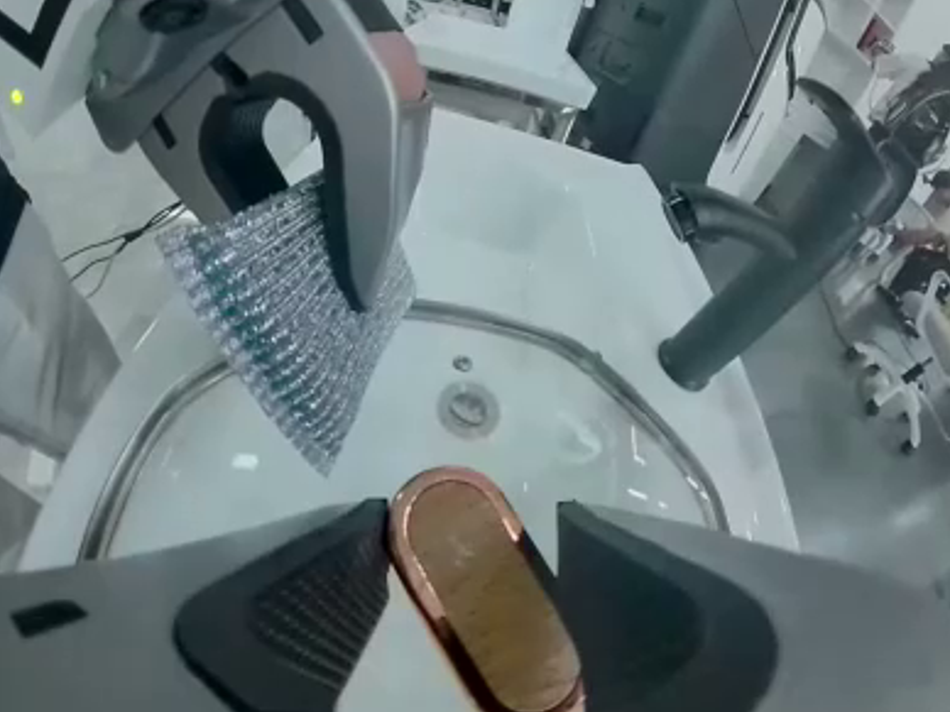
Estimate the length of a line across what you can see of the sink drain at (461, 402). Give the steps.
Real size: about 3.2 cm
Opposite edges: (446, 387), (488, 429)
Apparent size = sqrt((488 - 446)^2 + (429 - 387)^2) = 59 px
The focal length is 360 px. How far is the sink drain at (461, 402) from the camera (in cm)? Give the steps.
Depth = focal length * real size / apparent size = 360 * 3.2 / 59 = 19.5 cm
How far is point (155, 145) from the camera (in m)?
0.103
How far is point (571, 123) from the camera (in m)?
0.832
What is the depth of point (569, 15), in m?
1.119
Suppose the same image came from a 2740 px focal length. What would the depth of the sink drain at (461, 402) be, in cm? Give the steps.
Depth = focal length * real size / apparent size = 2740 * 3.2 / 59 = 148.6 cm
